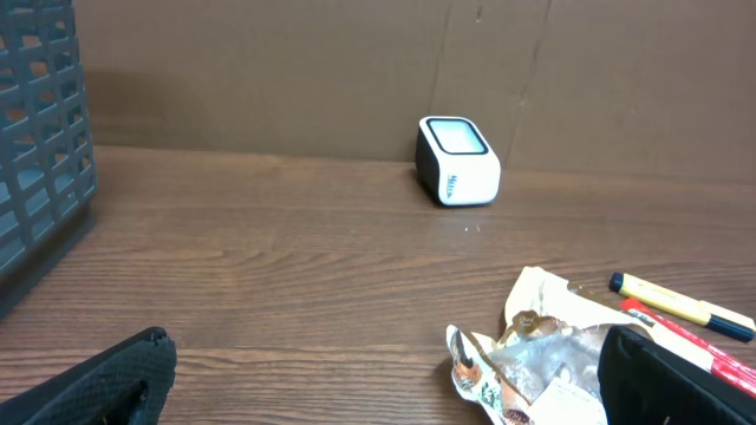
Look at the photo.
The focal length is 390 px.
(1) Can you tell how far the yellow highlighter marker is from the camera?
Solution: About 35.0cm.
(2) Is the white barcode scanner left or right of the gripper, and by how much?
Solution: Right 9.7cm.
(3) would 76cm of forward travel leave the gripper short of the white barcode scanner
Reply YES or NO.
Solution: NO.
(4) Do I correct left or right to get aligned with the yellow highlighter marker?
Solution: Right.
